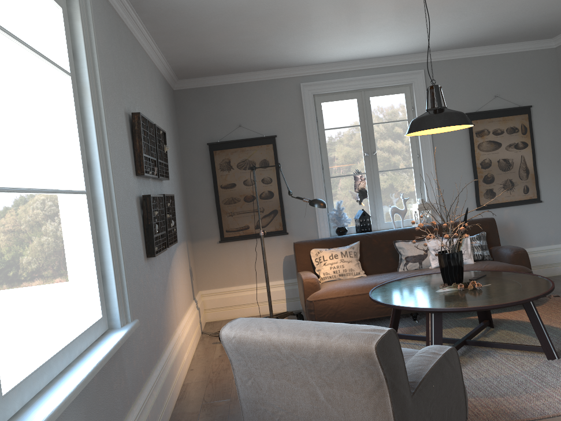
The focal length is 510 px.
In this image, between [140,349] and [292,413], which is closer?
[292,413]

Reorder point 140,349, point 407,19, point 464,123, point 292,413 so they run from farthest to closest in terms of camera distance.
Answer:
1. point 407,19
2. point 464,123
3. point 140,349
4. point 292,413

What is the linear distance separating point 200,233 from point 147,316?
2.66 meters

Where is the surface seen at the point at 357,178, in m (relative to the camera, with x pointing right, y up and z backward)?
(0.90, 0.38, -5.95)

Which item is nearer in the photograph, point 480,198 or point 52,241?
point 480,198

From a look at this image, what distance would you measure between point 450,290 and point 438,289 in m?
0.12

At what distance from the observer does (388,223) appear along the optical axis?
19.6 feet

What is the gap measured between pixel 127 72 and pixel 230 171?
2.39 meters

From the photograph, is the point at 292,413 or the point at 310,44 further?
the point at 310,44

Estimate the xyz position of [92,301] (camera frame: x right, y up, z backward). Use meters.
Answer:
(-0.93, -0.45, -2.53)

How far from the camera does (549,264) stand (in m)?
6.02

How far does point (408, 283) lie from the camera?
13.8ft

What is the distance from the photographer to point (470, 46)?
19.0 feet

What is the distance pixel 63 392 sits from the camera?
1.69m

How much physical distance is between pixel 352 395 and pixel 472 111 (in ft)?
15.9

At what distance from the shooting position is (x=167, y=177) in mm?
4263

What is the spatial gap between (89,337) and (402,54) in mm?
4785

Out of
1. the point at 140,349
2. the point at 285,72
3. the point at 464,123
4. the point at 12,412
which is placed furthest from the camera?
the point at 285,72

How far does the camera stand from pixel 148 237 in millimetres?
3364

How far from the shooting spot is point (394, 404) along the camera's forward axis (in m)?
1.88

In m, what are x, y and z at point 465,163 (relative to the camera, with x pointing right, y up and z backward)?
(2.16, 0.55, -5.97)

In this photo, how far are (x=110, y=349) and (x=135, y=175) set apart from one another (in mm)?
1435

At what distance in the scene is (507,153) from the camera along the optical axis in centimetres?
595
